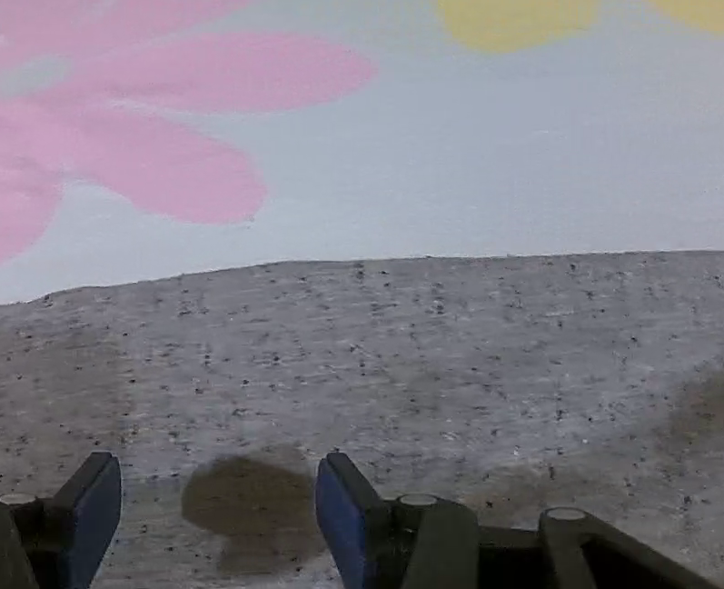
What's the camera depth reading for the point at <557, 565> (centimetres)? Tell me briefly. Approximately 8.5 centimetres.
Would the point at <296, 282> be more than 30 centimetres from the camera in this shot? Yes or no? No
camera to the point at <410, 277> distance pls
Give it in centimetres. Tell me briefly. About 20.5 centimetres.
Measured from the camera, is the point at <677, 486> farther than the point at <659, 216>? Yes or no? No
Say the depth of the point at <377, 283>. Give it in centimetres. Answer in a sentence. I'd estimate 20.3 centimetres.
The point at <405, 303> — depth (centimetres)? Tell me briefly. 20.0 centimetres from the camera.
